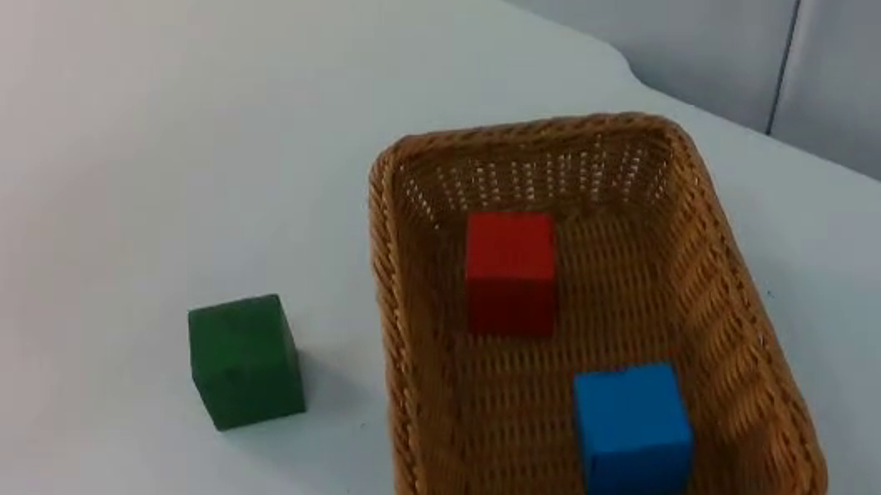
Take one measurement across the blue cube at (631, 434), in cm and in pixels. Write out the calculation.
Actual size ≈ 5.2 cm
Edges: (581, 441), (690, 427)
Size in the image = √((690 − 581)² + (441 − 427)²) = 110 px
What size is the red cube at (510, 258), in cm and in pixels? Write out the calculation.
Actual size ≈ 6.8 cm
Edges: (510, 214), (510, 334)
Size in the image = 334 − 214 = 120 px
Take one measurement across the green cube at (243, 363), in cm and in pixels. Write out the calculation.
Actual size ≈ 6.7 cm
Edges: (231, 302), (256, 422)
Size in the image = √((256 − 231)² + (422 − 302)²) = 123 px
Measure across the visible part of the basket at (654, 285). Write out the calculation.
Actual size ≈ 19.4 cm
Edges: (388, 367), (767, 322)
Size in the image = √((767 − 388)² + (367 − 322)²) = 382 px
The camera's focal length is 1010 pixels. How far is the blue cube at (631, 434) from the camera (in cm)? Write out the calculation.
Depth = focal length × actual size ÷ size in the image = 1010 × 5.2 ÷ 110 = 47.7 cm
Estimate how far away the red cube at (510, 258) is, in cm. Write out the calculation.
Depth = focal length × actual size ÷ size in the image = 1010 × 6.8 ÷ 120 = 57.2 cm
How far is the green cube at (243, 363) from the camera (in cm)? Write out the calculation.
Depth = focal length × actual size ÷ size in the image = 1010 × 6.7 ÷ 123 = 55.0 cm
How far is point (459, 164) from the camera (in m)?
0.613
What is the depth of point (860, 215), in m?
0.661
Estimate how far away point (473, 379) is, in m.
0.566
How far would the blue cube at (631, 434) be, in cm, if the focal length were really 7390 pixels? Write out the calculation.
Depth = focal length × actual size ÷ size in the image = 7390 × 5.2 ÷ 110 = 349.3 cm
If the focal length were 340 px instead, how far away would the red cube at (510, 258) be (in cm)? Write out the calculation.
Depth = focal length × actual size ÷ size in the image = 340 × 6.8 ÷ 120 = 19.3 cm
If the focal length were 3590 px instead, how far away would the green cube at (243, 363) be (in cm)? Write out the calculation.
Depth = focal length × actual size ÷ size in the image = 3590 × 6.7 ÷ 123 = 195.6 cm
